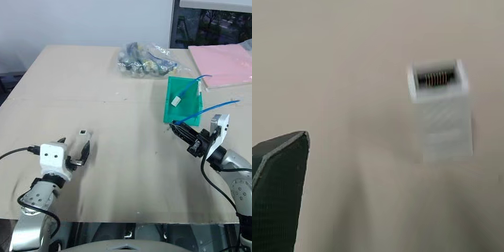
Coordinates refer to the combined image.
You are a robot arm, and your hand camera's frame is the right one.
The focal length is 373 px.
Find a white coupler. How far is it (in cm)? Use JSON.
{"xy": [440, 107], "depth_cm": 12.0}
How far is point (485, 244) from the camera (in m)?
0.109
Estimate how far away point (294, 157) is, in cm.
8.9
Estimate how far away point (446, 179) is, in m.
0.128
